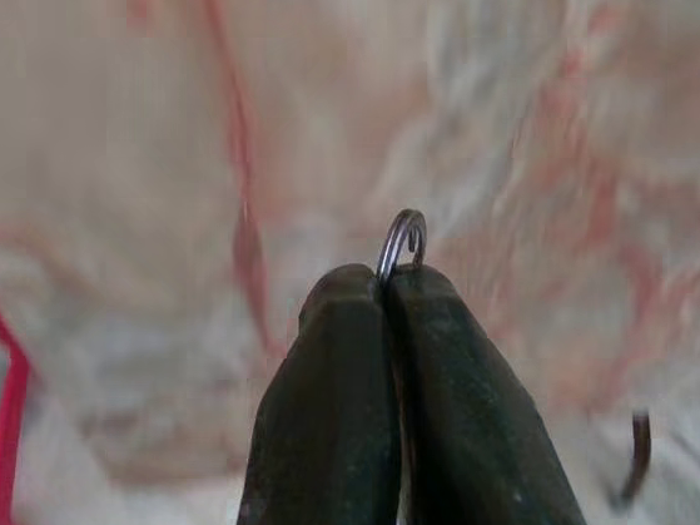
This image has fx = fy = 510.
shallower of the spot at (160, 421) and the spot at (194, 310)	The spot at (194, 310).
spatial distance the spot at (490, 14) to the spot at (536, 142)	8 centimeters.
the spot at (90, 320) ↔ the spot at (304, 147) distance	17 centimeters.
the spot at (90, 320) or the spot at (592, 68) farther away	The spot at (90, 320).
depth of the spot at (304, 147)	23 centimeters.
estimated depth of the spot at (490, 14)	21 centimeters.
